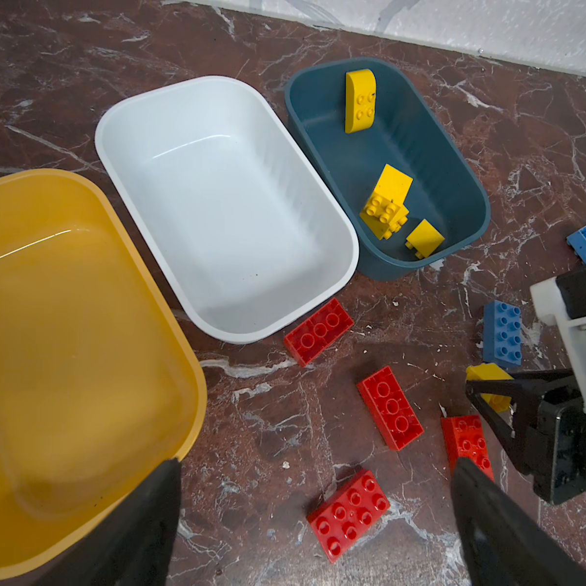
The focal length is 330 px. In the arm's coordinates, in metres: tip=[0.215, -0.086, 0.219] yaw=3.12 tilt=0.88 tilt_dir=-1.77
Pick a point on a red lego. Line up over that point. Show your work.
Red lego: pixel (393, 416)
Spot straight below the gripper: (260, 452)
Gap right in the image ~ 0.120 m
Gap up in the image ~ 0.028 m
Image right, in the arm's axes = (cos(yaw), sin(yaw)) = (cos(3.12), sin(3.12)) = (-1.000, 0.022)
Image up, in the arm's axes = (-sin(yaw), cos(yaw)) = (-0.022, -1.000)
Move = gap right * image right + gap up * image up = 0.120 * (-1.000, 0.022) + 0.028 * (-0.022, -1.000) = (-0.121, -0.025) m
Goal = tip + move = (0.215, -0.086) + (-0.121, -0.025) = (0.094, -0.111) m
Length of the move = sqrt((-0.121)**2 + (-0.025)**2) = 0.124 m
Lined up already (within 0.02 m)? 0.124 >= 0.02, so no
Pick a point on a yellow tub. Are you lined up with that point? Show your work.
Yellow tub: pixel (32, 375)
Spot straight below the gripper: (260, 452)
Gap right in the image ~ -0.188 m
Gap up in the image ~ 0.058 m
Image right, in the arm's axes = (cos(yaw), sin(yaw)) = (cos(3.12), sin(3.12)) = (-1.000, 0.022)
Image up, in the arm's axes = (-sin(yaw), cos(yaw)) = (-0.022, -1.000)
Move = gap right * image right + gap up * image up = -0.188 * (-1.000, 0.022) + 0.058 * (-0.022, -1.000) = (0.187, -0.062) m
Goal = tip + move = (0.215, -0.086) + (0.187, -0.062) = (0.402, -0.148) m
Length of the move = sqrt(0.187**2 + (-0.062)**2) = 0.197 m
Lined up (within 0.02 m)? 0.197 >= 0.02, so no
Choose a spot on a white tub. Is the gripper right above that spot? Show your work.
White tub: pixel (244, 224)
Spot straight below the gripper: (260, 452)
Gap right in the image ~ -0.030 m
Gap up in the image ~ 0.210 m
Image right, in the arm's axes = (cos(yaw), sin(yaw)) = (cos(3.12), sin(3.12)) = (-1.000, 0.022)
Image up, in the arm's axes = (-sin(yaw), cos(yaw)) = (-0.022, -1.000)
Move = gap right * image right + gap up * image up = -0.030 * (-1.000, 0.022) + 0.210 * (-0.022, -1.000) = (0.025, -0.211) m
Goal = tip + move = (0.215, -0.086) + (0.025, -0.211) = (0.240, -0.297) m
Length of the move = sqrt(0.025**2 + (-0.211)**2) = 0.212 m
Lined up (within 0.02 m)? 0.212 >= 0.02, so no
